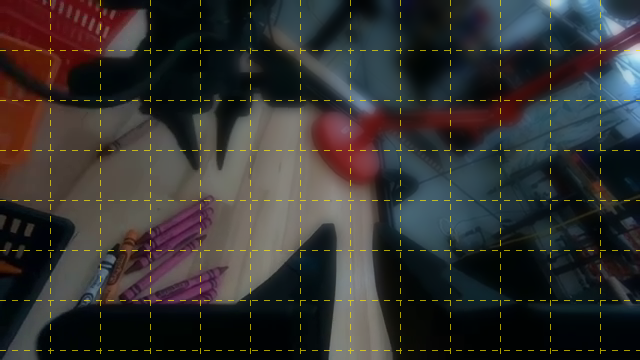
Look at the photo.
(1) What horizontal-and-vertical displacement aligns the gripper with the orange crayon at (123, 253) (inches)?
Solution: Move 6.7 inches left and 3.5 inches down.
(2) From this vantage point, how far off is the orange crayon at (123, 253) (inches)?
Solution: Roughly 10.2 inches from the viewpoint.
